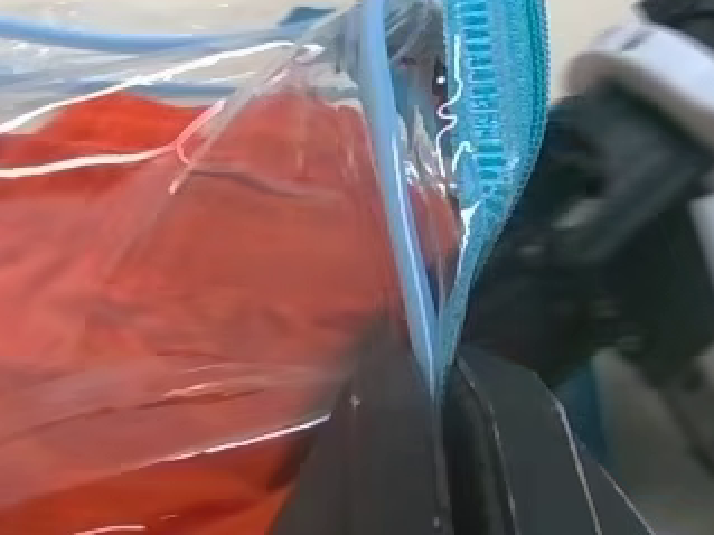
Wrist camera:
Point (486,511) or point (627,236): which one is nearer the camera?

Point (486,511).

If you measured from the camera, would point (661,153) or point (457,200) be closer?

Point (457,200).

Give the depth of point (674,175) relative to the camera.

5.8 inches.

What's the depth to point (672,160)?

5.9 inches.

Find the distance between point (603,99) and the camera.

6.5 inches.

Could you tell me how far apart point (486,511) and point (603,99) really are?

4.6 inches.

